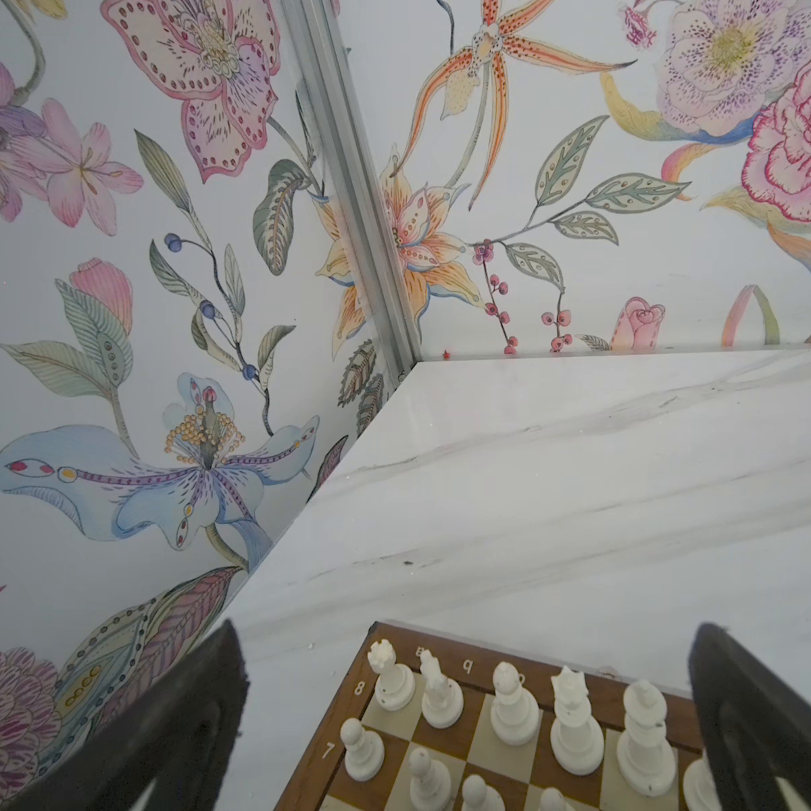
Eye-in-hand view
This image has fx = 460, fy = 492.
Quick check: fingertips to the board near (522, 770), along the approach axis, how far?
Options: 0.025m | 0.016m | 0.038m
0.038m
Do I correct left or right to get aligned with the board near (522, 770)?
Options: right | left
right
image from the wrist: is it up or down to get on the board near (522, 770)
Options: up | down
down
